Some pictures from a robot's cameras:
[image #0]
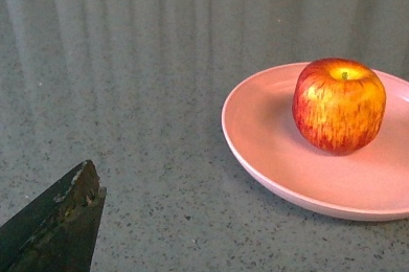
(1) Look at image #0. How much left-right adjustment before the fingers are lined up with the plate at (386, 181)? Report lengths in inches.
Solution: right 4.3
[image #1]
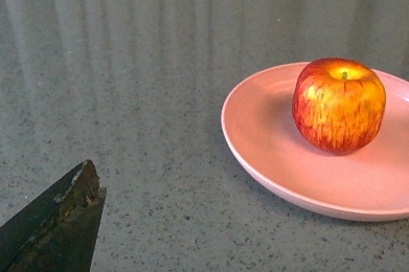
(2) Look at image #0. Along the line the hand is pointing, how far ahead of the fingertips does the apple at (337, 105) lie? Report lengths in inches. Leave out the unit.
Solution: 6.8
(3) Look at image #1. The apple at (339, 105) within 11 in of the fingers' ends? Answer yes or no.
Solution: Yes
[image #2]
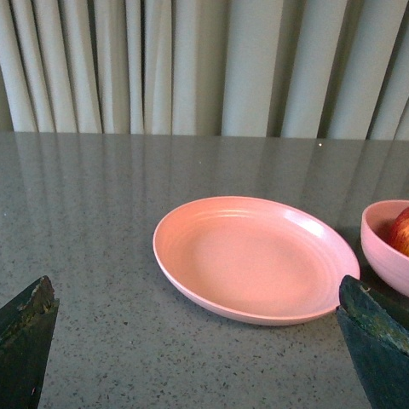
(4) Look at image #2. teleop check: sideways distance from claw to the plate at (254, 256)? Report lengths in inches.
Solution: right 3.6
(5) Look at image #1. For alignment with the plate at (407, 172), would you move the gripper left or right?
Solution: right
